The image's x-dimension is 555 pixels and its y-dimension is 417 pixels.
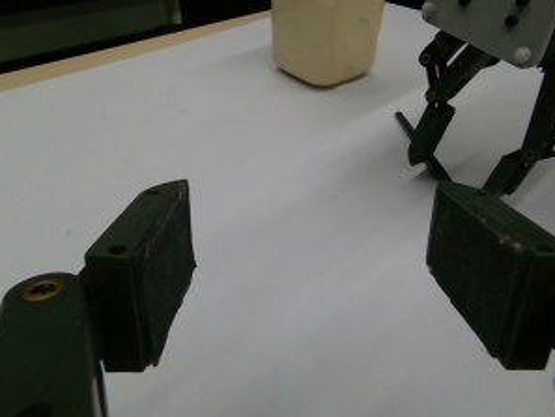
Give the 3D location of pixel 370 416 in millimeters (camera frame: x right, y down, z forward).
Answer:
(36, 80, 155)

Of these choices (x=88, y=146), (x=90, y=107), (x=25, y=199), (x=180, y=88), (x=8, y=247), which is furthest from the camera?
(x=180, y=88)

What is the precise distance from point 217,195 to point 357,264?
99 millimetres

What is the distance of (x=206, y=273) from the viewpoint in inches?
8.20

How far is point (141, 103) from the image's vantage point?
35.2 centimetres

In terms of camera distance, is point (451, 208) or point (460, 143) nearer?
point (451, 208)

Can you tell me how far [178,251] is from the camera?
9.4cm

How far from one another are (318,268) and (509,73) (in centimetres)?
33.9

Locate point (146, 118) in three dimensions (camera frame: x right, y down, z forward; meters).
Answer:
(-0.107, -0.073, 0.333)

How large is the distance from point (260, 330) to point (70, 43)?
5.702 ft

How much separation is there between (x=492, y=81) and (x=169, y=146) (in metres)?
0.317

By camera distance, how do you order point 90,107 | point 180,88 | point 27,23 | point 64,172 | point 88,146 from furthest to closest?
point 27,23, point 180,88, point 90,107, point 88,146, point 64,172

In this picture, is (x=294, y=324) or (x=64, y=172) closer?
(x=294, y=324)

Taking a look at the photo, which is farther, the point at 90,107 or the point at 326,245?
the point at 90,107

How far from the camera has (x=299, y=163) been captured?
0.286 meters

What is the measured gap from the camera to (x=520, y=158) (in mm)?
216

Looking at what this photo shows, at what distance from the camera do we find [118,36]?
1.639 m

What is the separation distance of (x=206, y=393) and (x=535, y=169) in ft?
0.870

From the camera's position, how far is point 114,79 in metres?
0.392

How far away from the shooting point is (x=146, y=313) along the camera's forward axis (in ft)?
0.248

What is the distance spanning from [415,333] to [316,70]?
257 millimetres

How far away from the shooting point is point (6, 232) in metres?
0.228

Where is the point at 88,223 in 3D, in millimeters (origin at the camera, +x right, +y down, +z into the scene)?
(-109, 9, 236)
